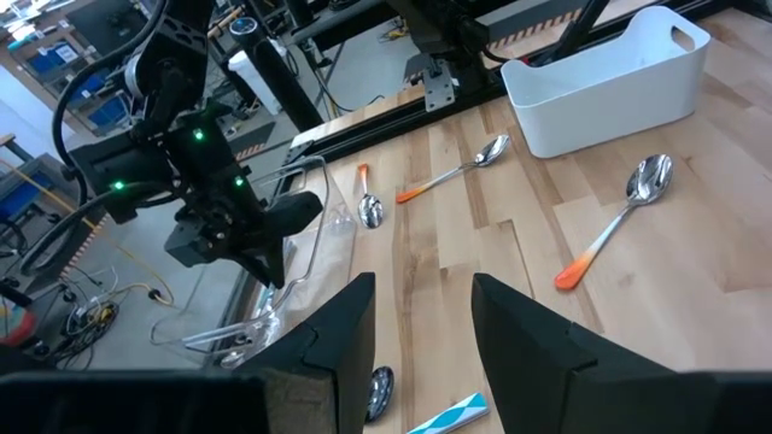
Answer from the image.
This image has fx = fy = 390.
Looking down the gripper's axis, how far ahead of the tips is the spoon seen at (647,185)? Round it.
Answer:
~0.26m.
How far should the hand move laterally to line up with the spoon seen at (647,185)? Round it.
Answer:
Right: 0.24m.
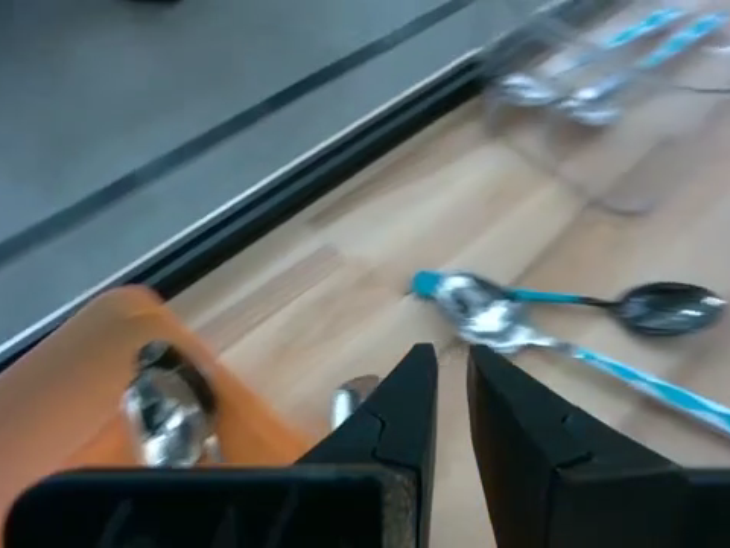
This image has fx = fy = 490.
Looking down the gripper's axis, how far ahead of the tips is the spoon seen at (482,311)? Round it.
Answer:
~0.15m.
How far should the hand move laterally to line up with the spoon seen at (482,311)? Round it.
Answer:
Right: 0.03m.
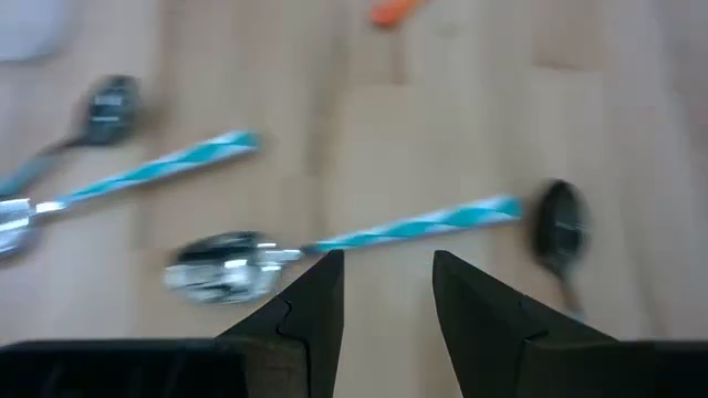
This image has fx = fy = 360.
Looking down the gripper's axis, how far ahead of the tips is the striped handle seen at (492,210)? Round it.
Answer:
~0.10m.
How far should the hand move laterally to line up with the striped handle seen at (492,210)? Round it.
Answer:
Right: 0.07m.
